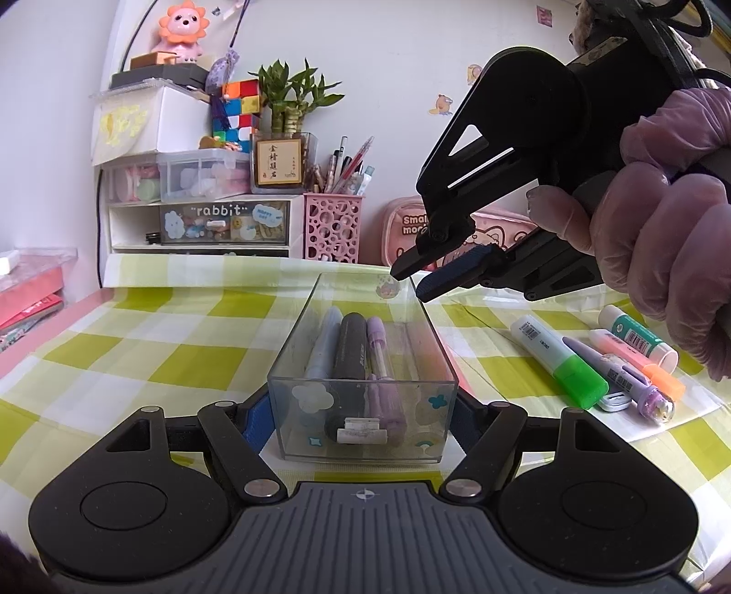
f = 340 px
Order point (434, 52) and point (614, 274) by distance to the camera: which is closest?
I'd say point (614, 274).
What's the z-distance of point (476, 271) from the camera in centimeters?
Roughly 17.3 centimetres.
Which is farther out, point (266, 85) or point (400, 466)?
Probably point (266, 85).
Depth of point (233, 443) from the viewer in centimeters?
It's about 7.4 centimetres away.
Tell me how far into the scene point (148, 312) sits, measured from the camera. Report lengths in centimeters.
Depth: 27.1 centimetres.
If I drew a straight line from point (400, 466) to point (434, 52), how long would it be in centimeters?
I get 51.0 centimetres.
